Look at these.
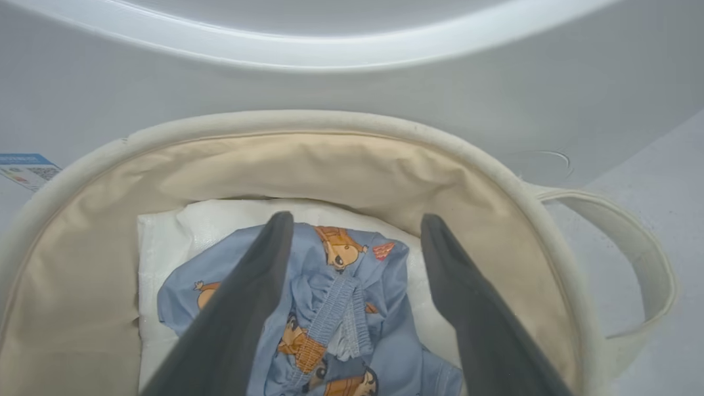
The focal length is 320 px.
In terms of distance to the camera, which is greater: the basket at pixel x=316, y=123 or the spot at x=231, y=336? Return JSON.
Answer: {"estimate": "basket at pixel x=316, y=123"}
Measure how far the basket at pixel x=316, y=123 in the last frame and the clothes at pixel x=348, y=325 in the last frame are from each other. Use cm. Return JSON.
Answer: {"estimate_cm": 14.2}
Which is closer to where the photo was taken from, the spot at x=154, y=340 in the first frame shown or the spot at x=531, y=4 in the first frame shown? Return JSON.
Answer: {"estimate": "spot at x=531, y=4 in the first frame shown"}
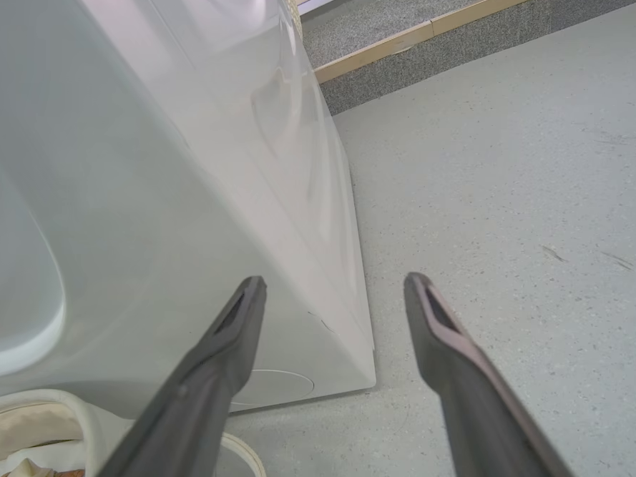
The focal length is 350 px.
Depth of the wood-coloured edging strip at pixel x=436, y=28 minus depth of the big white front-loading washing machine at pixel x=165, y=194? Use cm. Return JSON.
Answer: {"estimate_cm": 54.0}
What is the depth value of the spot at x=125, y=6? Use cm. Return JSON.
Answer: {"estimate_cm": 14.1}
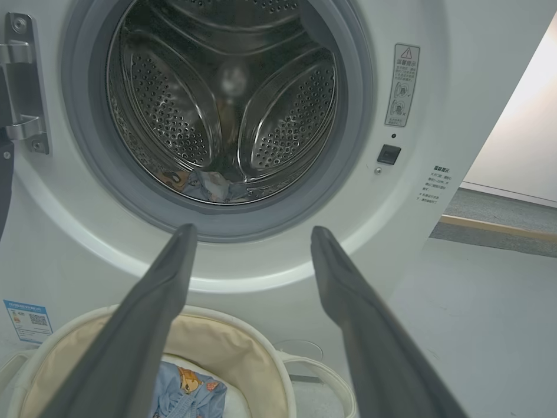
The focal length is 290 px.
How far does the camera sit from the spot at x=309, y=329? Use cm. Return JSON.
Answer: {"estimate_cm": 49.2}
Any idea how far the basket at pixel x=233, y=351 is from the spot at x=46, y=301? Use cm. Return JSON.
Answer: {"estimate_cm": 29.6}
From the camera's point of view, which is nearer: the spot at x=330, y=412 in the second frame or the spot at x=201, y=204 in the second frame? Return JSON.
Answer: {"estimate": "spot at x=201, y=204 in the second frame"}
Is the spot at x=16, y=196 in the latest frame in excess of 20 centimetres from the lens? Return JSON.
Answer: {"estimate": true}
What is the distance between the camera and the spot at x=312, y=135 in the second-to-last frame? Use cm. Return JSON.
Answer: {"estimate_cm": 42.8}
